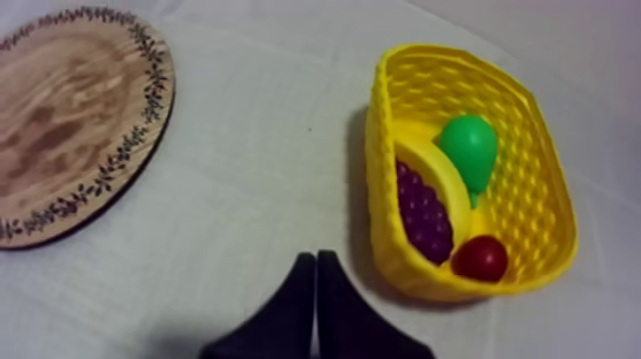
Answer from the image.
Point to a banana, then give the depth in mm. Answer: (433, 174), 329 millimeters
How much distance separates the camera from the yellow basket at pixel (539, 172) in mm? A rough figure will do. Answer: 308 millimeters
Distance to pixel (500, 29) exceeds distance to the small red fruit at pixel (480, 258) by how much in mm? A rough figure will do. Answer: 232 millimeters
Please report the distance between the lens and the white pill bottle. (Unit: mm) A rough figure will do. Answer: Not in view
